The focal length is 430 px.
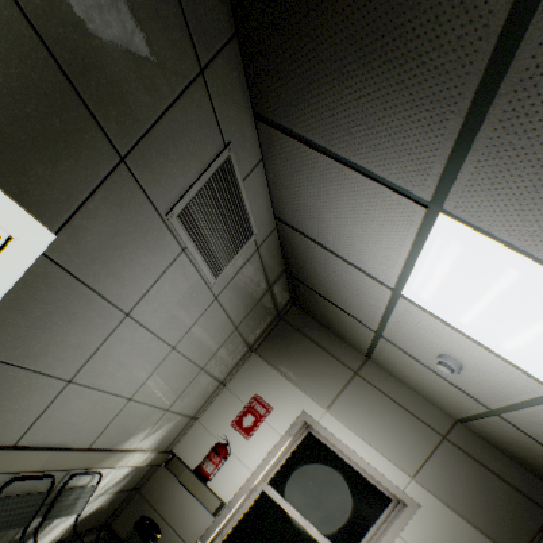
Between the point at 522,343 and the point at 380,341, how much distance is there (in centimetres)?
158

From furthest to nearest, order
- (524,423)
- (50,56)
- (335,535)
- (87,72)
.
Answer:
(335,535), (524,423), (87,72), (50,56)

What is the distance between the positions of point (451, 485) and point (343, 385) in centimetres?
131

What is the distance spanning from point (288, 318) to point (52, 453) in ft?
10.0

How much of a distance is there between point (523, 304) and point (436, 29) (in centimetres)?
129

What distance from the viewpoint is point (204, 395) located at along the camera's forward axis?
4.32 meters

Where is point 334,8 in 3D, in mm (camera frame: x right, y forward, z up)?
(177, 1482, 804)

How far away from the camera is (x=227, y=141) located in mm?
2245

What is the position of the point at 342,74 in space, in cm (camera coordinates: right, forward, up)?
(23, 168, 69)

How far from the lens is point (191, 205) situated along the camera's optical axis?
224cm

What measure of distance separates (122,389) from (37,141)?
189cm

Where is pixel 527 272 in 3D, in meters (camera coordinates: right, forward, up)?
(1.00, 1.90, -0.02)

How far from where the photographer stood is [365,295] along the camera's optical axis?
3.25m

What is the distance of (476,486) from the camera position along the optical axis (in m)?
4.13

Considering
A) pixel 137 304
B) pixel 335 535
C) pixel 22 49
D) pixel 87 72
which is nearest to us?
pixel 22 49

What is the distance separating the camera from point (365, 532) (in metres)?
4.18

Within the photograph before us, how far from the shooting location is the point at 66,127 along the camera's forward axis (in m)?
1.42

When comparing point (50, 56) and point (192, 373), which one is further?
point (192, 373)

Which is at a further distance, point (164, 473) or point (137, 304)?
point (164, 473)

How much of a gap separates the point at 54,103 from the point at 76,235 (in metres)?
0.54

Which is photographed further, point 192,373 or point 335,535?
point 335,535

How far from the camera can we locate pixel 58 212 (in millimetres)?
1570

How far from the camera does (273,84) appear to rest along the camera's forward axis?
1977 millimetres
